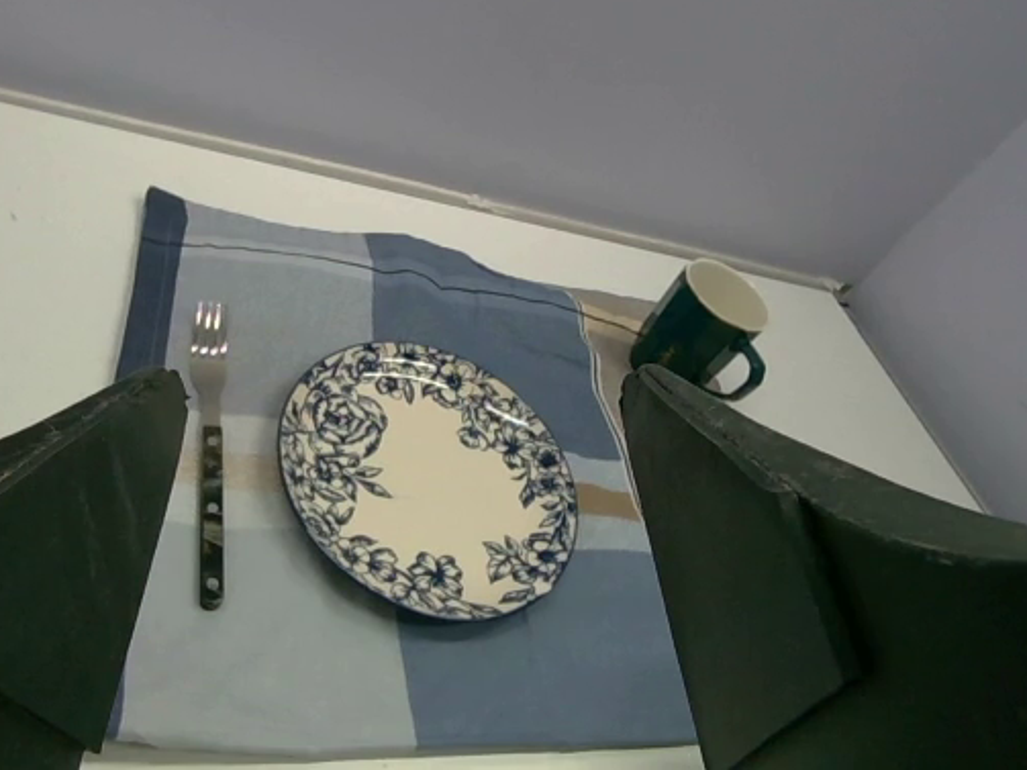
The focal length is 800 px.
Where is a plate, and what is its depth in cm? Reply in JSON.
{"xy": [425, 478], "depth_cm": 54.6}
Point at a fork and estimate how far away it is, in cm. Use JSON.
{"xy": [209, 360], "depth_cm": 54.5}
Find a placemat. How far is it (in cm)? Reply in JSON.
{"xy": [303, 668], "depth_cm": 42.9}
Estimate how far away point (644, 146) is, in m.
0.840
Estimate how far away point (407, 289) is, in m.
0.667
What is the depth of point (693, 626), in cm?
11.4
